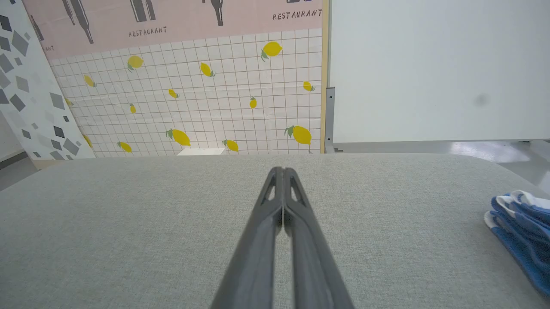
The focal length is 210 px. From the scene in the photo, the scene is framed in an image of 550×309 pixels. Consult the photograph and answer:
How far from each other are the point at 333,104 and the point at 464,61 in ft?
1.884

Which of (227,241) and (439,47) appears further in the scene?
(439,47)

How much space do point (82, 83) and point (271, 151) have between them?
953mm

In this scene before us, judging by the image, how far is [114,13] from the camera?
0.811m

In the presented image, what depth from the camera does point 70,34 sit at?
0.868 m

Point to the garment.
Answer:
(521, 233)

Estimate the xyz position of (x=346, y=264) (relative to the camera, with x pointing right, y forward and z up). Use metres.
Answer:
(0.073, 0.216, -0.113)

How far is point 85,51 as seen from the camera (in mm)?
898

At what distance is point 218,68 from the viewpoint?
866 mm

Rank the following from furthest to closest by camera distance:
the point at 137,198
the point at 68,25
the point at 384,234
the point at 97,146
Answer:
the point at 97,146
the point at 68,25
the point at 137,198
the point at 384,234

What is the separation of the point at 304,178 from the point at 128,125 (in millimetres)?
1060

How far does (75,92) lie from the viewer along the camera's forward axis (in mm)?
1001

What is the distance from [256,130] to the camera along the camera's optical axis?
3.183ft

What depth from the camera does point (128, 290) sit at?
0.211m

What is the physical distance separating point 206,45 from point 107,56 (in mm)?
465

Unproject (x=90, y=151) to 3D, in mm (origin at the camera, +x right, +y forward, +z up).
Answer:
(-1035, 1163, 17)

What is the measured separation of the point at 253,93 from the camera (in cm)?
89.4

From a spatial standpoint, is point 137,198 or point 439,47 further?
point 439,47
